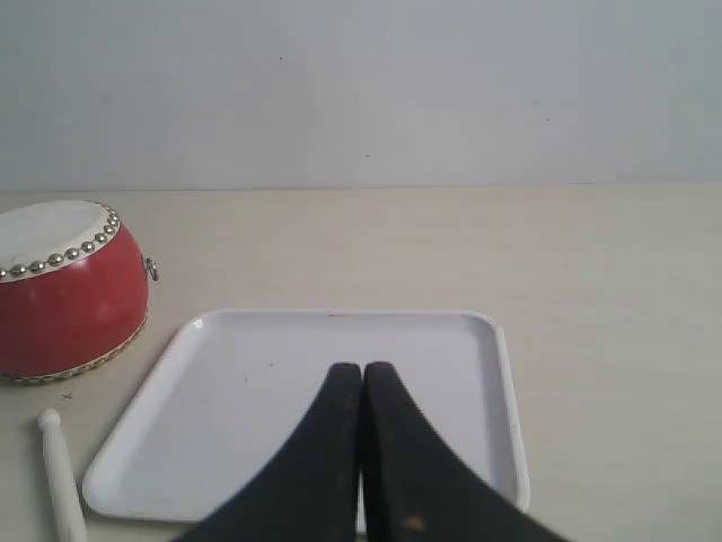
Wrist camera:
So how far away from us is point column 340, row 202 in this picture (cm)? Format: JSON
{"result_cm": 66.3}
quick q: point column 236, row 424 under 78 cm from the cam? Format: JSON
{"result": true}
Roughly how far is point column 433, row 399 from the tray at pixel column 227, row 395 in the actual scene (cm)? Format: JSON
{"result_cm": 14.6}
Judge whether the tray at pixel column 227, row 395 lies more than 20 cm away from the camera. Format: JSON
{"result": true}
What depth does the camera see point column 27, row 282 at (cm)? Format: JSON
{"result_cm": 37.9}
